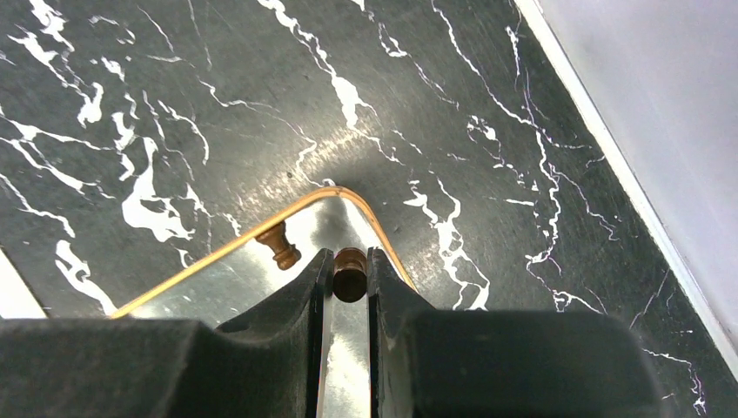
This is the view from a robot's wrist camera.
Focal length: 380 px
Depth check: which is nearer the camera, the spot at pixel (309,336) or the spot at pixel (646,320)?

spot at pixel (309,336)

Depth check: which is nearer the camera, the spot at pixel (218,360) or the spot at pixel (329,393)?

spot at pixel (218,360)

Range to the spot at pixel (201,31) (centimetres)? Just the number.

20.1

